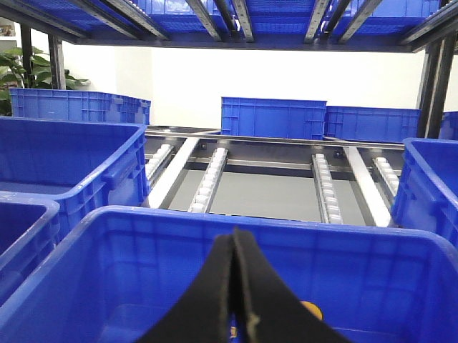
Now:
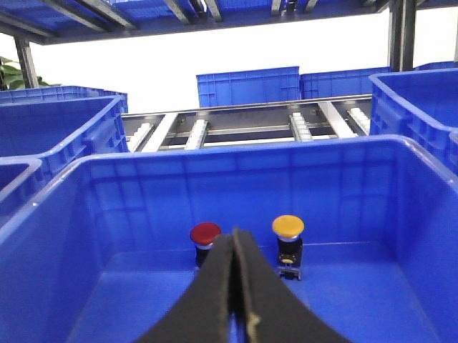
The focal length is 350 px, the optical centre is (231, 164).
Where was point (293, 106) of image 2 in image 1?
[317, 146]
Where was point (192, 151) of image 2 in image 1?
[214, 216]
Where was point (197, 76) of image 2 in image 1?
[223, 98]
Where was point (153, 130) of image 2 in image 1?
[173, 153]
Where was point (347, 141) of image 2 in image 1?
[379, 231]
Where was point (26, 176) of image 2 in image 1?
[43, 224]
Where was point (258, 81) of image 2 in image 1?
[283, 110]
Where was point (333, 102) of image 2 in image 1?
[358, 148]
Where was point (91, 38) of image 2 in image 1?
[123, 44]
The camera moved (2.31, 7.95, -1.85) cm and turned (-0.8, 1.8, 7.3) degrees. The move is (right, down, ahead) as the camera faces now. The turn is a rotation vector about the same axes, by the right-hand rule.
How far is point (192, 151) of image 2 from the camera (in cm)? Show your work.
Match in image 1: (214, 216)
Lens distortion: small
With the camera's turn undone = (214, 216) rotated by (0.8, -1.8, -7.3) degrees = (209, 214)
Parallax in y = 214 - 151 = 63 px
Pixels from centre = 214 - 164 = 50 px
Depth = (focal length * move down - pixels from centre * move ahead) / parallax = (350 * 7.95 - 50 * (-1.85)) / 63 = (2782.5 - (-92.5)) / 63 = 2875 / 63 = 45.6 cm
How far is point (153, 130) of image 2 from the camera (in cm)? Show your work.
Match in image 1: (173, 153)
Lens distortion: small
With the camera's turn undone = (173, 153) rotated by (0.8, -1.8, -7.3) degrees = (160, 156)
Parallax in y = 156 - 130 = 26 px
Pixels from centre = 156 - 164 = -8 px
Depth = (focal length * move down - pixels from centre * move ahead) / parallax = (350 * 7.95 - (-8) * (-1.85)) / 26 = (2782.5 - 14.8) / 26 = 2767.7 / 26 = 106.4 cm
